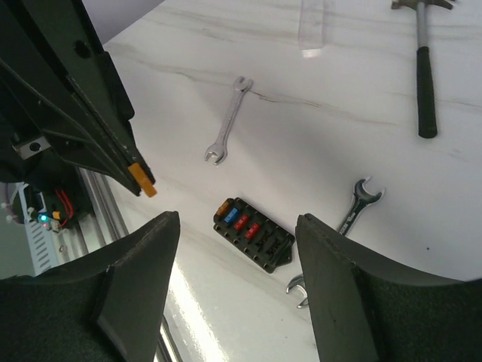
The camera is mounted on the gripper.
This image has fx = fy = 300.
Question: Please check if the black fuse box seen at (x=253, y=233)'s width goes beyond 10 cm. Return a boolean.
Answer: False

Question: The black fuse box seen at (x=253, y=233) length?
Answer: 10.5 cm

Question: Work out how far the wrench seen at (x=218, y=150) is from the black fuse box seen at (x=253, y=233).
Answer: 14.9 cm

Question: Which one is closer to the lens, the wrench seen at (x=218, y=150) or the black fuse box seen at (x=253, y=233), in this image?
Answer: The black fuse box

